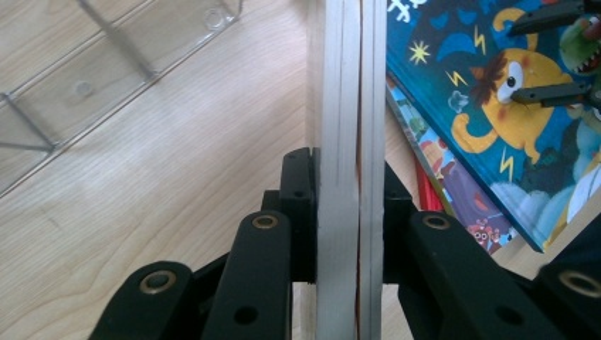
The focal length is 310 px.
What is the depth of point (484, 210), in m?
0.248
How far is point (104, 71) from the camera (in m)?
0.212
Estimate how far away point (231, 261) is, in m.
0.062
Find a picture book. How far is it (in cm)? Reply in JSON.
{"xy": [469, 206], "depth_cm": 24.5}
